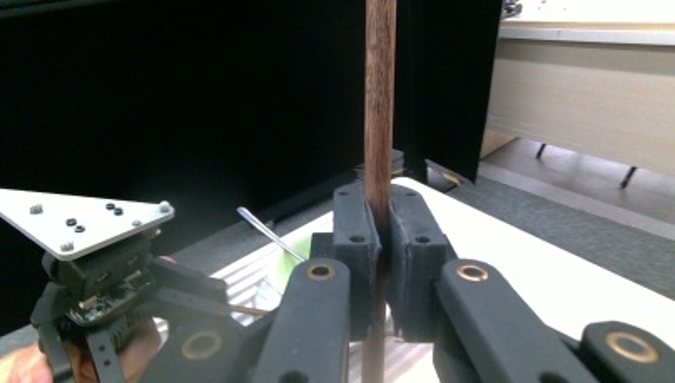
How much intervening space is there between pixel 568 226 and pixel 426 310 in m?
1.658

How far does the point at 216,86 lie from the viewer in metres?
1.270

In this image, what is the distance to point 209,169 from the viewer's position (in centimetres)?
137.9

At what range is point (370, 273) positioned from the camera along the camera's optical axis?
0.080 meters

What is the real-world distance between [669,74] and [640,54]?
0.104 metres

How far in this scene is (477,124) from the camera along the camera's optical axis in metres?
1.448

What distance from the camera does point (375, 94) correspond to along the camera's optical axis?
0.296 ft

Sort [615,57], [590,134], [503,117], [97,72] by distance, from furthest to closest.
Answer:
[503,117]
[590,134]
[615,57]
[97,72]

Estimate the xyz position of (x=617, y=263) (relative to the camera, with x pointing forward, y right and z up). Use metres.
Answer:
(1.260, 0.988, -0.254)

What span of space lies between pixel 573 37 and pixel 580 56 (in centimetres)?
7.4

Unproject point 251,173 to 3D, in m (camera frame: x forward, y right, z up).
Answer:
(1.498, -0.353, 0.076)

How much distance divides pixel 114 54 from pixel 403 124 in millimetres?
1189

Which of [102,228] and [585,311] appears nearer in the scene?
[102,228]

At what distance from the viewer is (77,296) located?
0.658 feet

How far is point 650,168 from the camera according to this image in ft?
4.241

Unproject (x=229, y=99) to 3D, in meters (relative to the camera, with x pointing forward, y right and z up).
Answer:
(1.316, -0.390, 0.333)

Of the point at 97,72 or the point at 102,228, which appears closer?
the point at 102,228

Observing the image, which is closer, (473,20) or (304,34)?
(473,20)

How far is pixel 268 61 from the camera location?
1353 mm

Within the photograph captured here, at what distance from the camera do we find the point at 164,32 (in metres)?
1.105

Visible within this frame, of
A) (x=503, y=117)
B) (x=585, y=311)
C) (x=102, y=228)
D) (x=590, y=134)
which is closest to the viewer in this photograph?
(x=102, y=228)

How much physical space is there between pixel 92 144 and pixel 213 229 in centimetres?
54.2

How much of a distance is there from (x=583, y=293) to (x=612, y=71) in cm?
120.7
